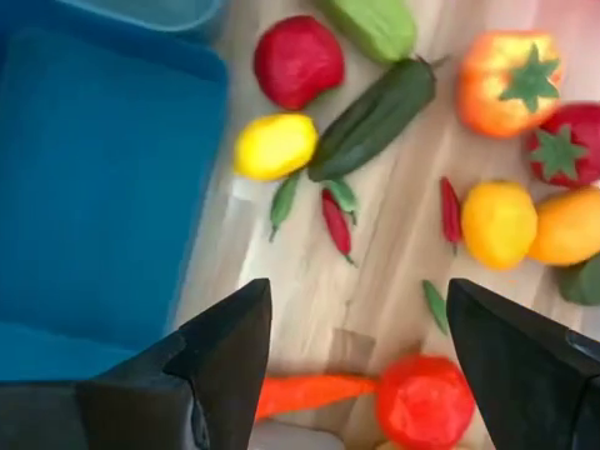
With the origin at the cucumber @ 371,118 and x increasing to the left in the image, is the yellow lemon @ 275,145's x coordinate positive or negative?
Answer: positive
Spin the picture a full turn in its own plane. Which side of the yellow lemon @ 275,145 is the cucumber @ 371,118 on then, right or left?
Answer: right
